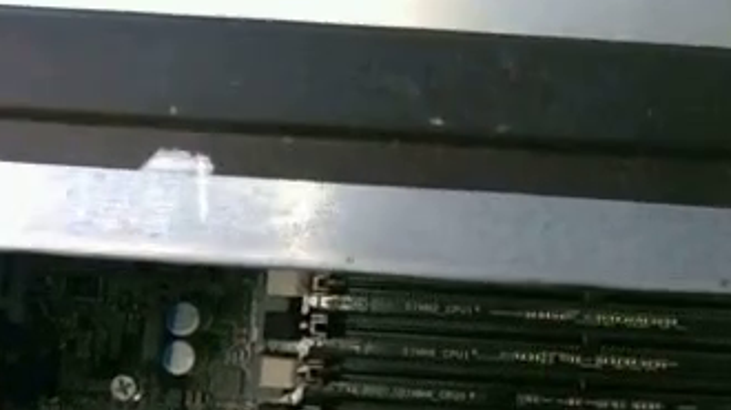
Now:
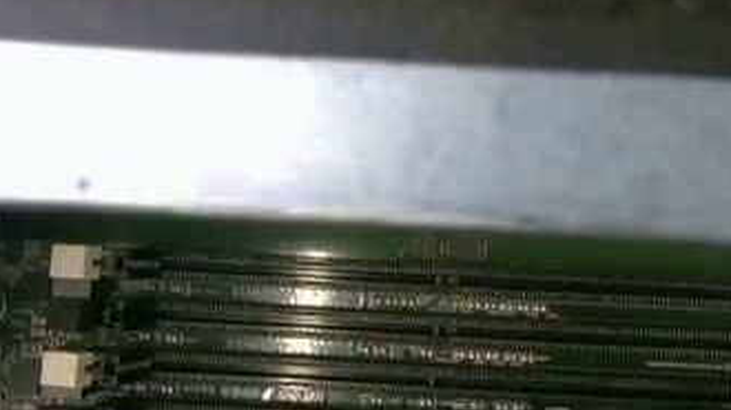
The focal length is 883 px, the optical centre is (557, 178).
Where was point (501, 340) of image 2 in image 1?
[638, 348]
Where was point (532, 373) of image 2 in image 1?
[664, 377]
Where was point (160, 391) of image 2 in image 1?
[346, 391]
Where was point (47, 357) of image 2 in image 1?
[261, 362]
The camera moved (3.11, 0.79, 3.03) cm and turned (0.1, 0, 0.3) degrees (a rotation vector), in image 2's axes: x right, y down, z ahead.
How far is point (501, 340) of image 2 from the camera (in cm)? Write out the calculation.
Same point in image 1: (638, 348)
Lens distortion: small
Corrected for the turn = (638, 348) rotated by (-0.1, 0, -0.3) degrees = (639, 349)
Parallax in x = 639 - 501 = 138 px
Pixels from centre = 639 - 557 = 82 px
Depth = (focal length * move right - pixels from centre * move ahead) / parallax = (883 * 3.11 - 82 * 3.03) / 138 = (2746.13 - 248.46) / 138 = 2497.67 / 138 = 18.1 cm
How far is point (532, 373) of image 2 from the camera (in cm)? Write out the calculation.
Same point in image 1: (664, 377)
Lens distortion: small
Corrected for the turn = (664, 377) rotated by (-0.1, 0, -0.3) degrees = (665, 378)
Parallax in x = 665 - 532 = 133 px
Pixels from centre = 665 - 557 = 108 px
Depth = (focal length * move right - pixels from centre * move ahead) / parallax = (883 * 3.11 - 108 * 3.03) / 133 = (2746.13 - 327.24) / 133 = 2418.89 / 133 = 18.2 cm
